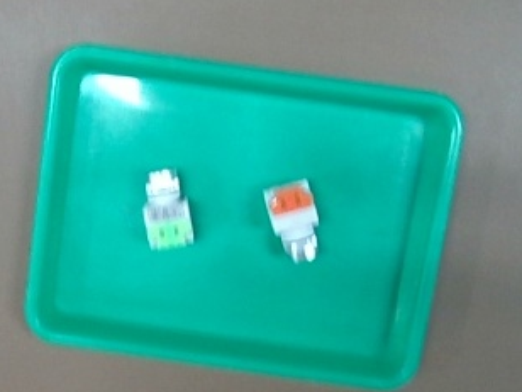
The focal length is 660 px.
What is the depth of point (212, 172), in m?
0.563
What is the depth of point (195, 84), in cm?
54.9
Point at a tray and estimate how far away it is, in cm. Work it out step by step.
Pixel: (224, 301)
Endpoints: (38, 189), (441, 246)
Span in the image = √((441 - 38)² + (246 - 189)²) = 407 px
Real span ≈ 33.7 cm
Depth = focal length × real span / span in the image = 660 × 33.7 / 407 = 54.6 cm
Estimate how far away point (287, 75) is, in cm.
52.7
